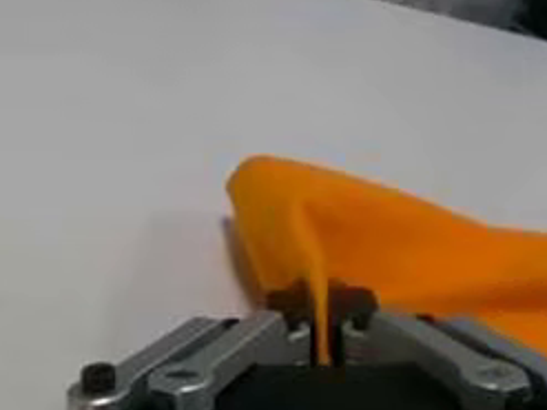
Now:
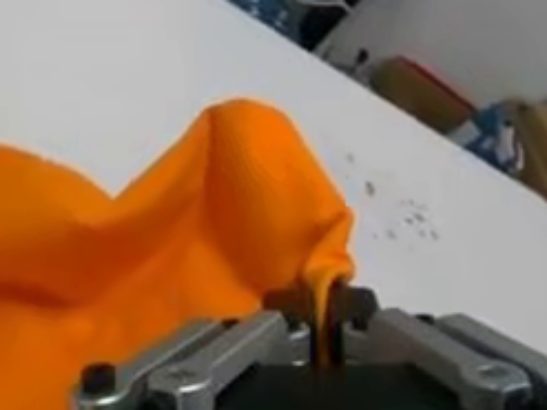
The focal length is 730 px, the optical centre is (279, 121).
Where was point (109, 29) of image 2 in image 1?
[510, 88]
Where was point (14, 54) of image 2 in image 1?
[476, 125]
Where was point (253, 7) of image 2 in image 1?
hidden
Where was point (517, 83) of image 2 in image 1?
out of view
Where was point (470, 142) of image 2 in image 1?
out of view
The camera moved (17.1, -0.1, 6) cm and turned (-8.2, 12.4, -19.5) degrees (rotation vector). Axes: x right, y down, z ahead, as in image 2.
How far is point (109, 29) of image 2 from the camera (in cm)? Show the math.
Match in image 1: (510, 88)
Lens distortion: small
Without the rotation = (510, 88) rotated by (8.2, -12.4, 19.5) degrees = (364, 38)
Parallax in x = 364 - 109 = 255 px
Pixels from centre = 364 - 279 = 85 px
Depth = (focal length · move right - pixels from centre · move ahead) / parallax = (730 · 17.1 - 85 · 6) / 255 = (12483 - 510) / 255 = 11973 / 255 = 47.0 cm
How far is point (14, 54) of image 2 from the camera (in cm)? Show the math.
Match in image 1: (476, 125)
Lens distortion: small
Without the rotation = (476, 125) rotated by (8.2, -12.4, 19.5) degrees = (322, 61)
Parallax in x = 322 - 14 = 308 px
Pixels from centre = 322 - 279 = 43 px
Depth = (focal length · move right - pixels from centre · move ahead) / parallax = (730 · 17.1 - 43 · 6) / 308 = (12483 - 258) / 308 = 12225 / 308 = 39.7 cm
